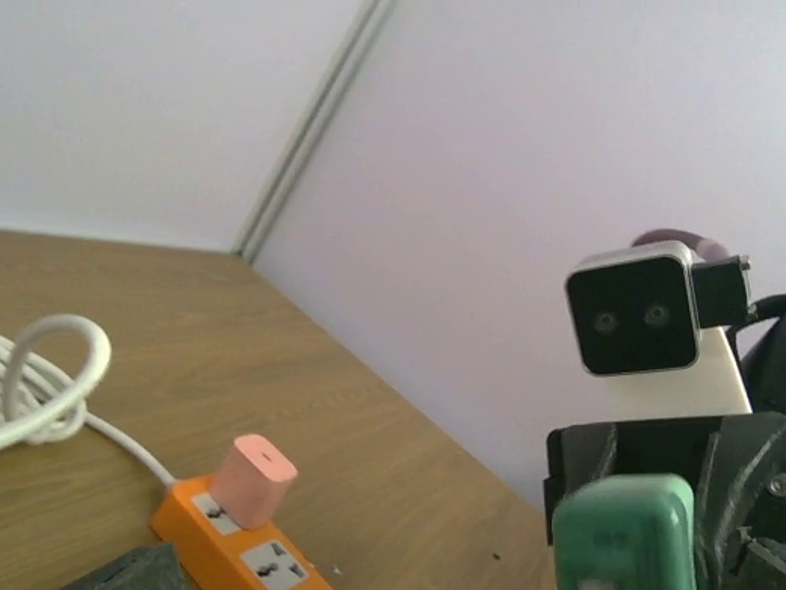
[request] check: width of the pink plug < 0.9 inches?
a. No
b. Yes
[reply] a
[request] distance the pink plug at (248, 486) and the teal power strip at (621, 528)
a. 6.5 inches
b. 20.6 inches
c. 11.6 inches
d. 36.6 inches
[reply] c
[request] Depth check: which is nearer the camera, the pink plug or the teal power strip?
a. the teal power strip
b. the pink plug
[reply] a
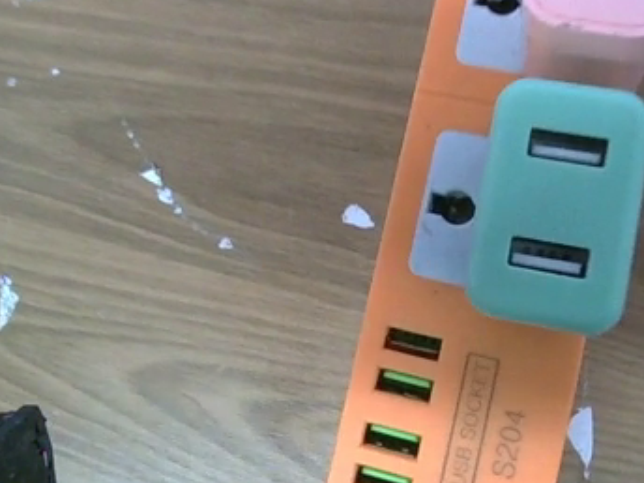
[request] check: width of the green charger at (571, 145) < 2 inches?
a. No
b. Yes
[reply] b
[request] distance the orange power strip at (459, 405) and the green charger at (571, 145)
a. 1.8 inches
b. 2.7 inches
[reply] b
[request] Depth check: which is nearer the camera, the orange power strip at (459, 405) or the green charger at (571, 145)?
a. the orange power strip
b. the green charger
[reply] b
